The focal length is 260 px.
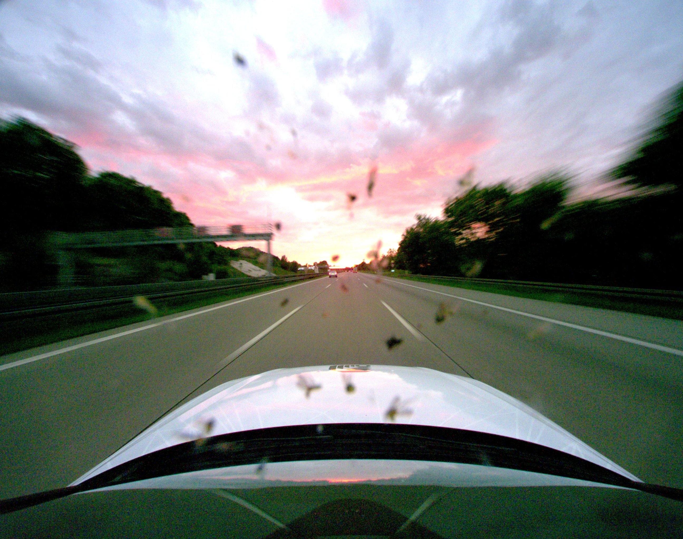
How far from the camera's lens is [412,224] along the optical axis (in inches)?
1896

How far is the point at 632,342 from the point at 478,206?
20.5 meters

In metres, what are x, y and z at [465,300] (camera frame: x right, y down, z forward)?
(5.56, 1.52, 11.90)

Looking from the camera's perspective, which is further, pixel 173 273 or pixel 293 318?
pixel 173 273

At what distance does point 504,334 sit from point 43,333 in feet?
36.6

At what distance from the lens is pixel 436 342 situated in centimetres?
539

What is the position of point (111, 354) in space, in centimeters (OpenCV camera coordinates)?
(-455, 165, 496)

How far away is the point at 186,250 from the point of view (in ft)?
216

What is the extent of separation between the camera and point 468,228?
25472 millimetres

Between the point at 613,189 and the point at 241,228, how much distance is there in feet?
97.4

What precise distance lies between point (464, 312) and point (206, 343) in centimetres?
782

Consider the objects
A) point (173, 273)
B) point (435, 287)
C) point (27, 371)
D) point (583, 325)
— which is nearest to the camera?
point (27, 371)

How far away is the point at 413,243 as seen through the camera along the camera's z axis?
48584mm

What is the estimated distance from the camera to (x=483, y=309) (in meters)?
9.47

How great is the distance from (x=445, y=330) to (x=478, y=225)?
24.1m

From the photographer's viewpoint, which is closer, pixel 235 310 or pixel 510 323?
pixel 510 323

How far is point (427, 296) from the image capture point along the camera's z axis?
14.1 metres

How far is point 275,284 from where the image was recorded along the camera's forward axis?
27.1m

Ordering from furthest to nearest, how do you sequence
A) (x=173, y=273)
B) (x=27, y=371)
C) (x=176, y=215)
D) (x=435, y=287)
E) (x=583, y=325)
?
(x=176, y=215) > (x=173, y=273) > (x=435, y=287) > (x=583, y=325) > (x=27, y=371)

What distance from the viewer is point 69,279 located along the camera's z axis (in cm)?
2872

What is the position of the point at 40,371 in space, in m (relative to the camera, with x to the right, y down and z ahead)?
(-4.86, 1.63, 4.06)

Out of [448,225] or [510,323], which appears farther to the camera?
[448,225]

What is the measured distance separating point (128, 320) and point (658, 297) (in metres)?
16.1
